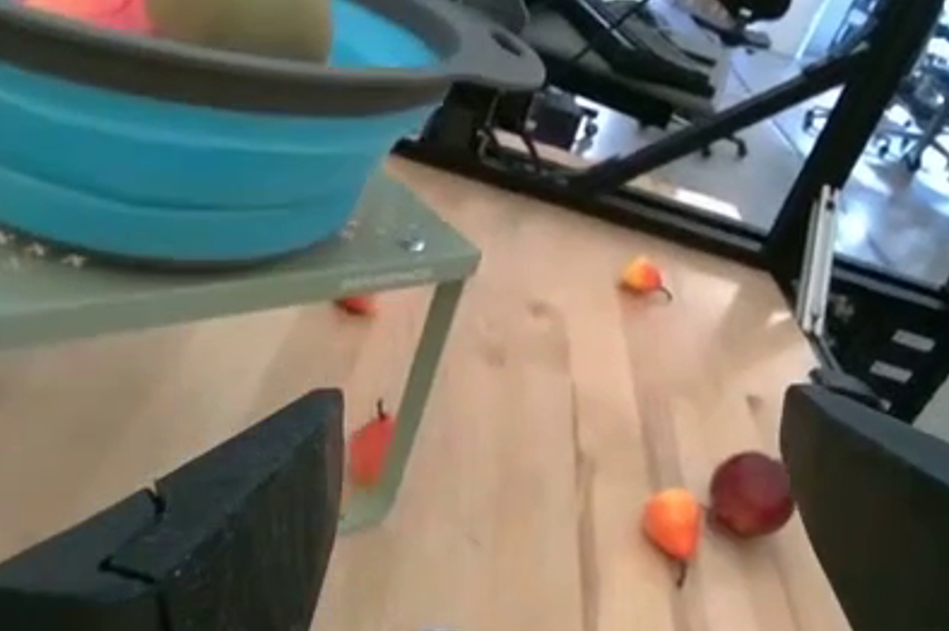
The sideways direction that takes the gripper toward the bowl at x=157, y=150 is left.
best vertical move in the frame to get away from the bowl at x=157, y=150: down
